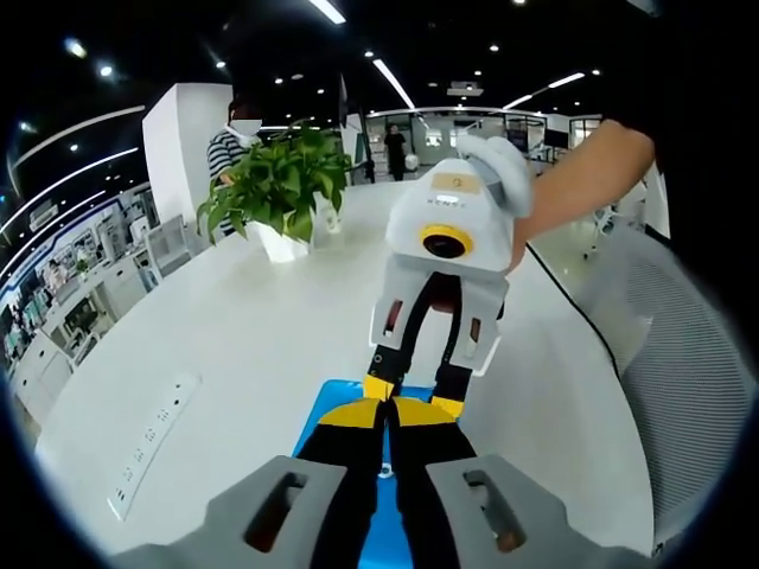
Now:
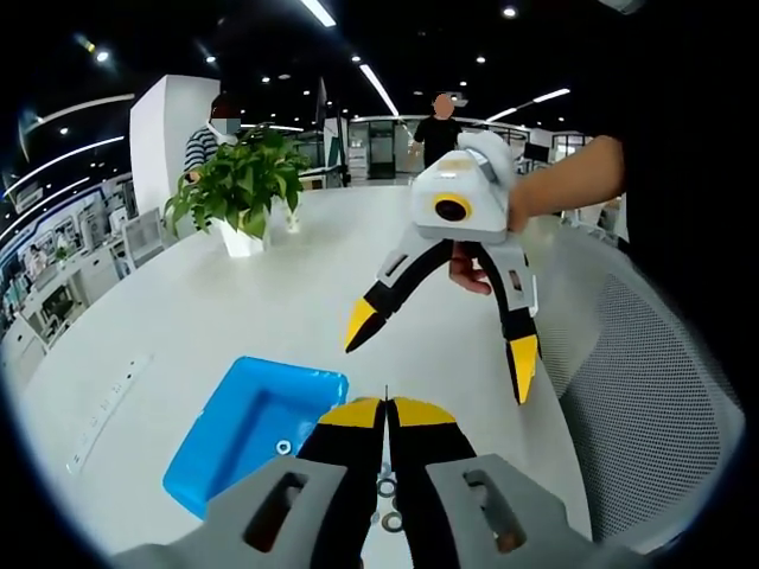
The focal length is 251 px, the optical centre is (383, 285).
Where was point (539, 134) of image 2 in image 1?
[556, 119]
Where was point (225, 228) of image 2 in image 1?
[266, 231]
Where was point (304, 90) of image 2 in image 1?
[318, 89]
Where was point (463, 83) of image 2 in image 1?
[477, 73]
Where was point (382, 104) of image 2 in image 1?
[397, 98]
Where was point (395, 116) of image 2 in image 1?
[411, 109]
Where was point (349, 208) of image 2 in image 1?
[380, 205]
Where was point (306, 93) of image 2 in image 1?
[320, 91]
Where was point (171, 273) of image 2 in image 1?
[206, 281]
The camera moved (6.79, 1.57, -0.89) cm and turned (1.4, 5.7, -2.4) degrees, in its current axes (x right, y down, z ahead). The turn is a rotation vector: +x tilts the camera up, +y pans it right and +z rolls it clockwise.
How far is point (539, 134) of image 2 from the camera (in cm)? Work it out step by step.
In image 1: (556, 119)
Lens distortion: too large to triangulate
Depth ≈ 447.1 cm
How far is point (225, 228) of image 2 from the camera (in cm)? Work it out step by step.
In image 1: (266, 231)
Lens distortion: too large to triangulate
Depth ≈ 55.9 cm
